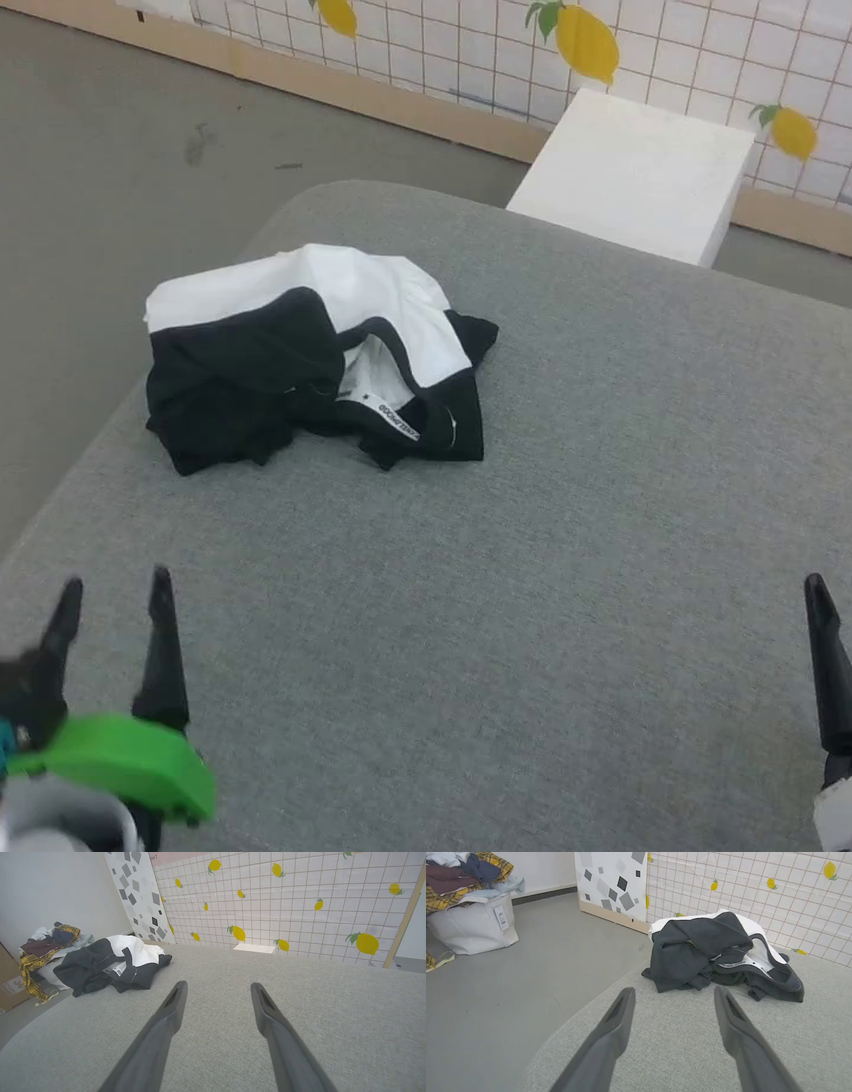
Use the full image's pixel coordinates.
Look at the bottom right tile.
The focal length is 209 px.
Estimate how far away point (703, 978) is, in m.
0.33
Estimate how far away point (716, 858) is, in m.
0.91
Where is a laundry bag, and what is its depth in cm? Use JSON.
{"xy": [467, 925], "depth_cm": 94.3}
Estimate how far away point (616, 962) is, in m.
1.08
